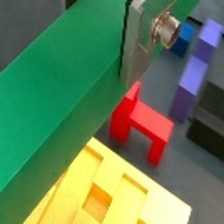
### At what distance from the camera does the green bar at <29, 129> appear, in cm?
That's 12.4 cm.

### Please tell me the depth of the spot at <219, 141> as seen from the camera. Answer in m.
It's about 0.448 m away.

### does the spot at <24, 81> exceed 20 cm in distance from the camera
Nope

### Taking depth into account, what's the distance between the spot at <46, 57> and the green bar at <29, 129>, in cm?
They're about 3.3 cm apart.

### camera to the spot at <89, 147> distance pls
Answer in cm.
40.1 cm from the camera.

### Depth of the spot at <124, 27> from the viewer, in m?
0.134 m from the camera.

